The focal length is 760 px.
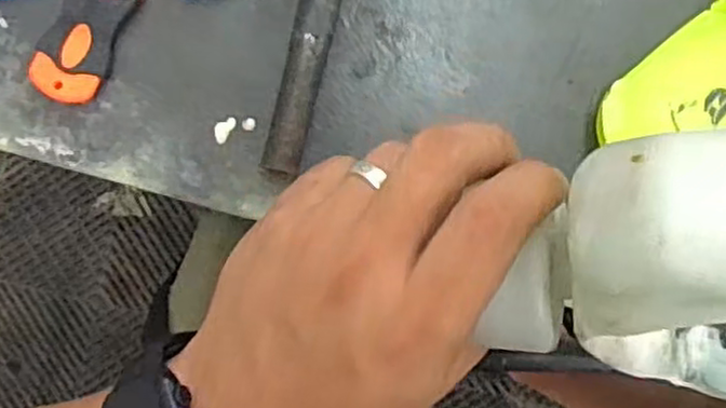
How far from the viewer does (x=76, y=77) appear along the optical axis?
430mm

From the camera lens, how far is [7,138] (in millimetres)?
439

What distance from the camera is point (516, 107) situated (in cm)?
42.6

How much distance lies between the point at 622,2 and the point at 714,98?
2.88 inches

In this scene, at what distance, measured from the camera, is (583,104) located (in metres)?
0.428

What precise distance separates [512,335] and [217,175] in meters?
0.231

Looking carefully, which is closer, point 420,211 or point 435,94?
point 420,211

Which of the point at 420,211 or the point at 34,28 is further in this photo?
the point at 34,28

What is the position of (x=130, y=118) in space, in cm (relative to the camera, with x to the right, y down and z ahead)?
(-13.7, -5.1, 43.6)

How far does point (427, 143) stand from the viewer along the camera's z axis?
0.776 feet

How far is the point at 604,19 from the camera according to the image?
427 mm

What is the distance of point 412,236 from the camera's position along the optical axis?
232 millimetres

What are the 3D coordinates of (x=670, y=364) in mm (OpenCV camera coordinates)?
(109, 56, 280)

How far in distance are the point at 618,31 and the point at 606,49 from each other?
0.012m

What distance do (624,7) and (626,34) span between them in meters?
0.016

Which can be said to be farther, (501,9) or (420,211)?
(501,9)

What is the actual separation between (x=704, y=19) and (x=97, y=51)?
0.338 metres

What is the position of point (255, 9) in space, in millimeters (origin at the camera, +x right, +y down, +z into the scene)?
(-63, -114, 429)

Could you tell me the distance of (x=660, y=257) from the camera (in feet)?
0.573

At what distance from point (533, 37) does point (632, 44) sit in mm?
55

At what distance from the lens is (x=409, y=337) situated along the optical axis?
231 mm
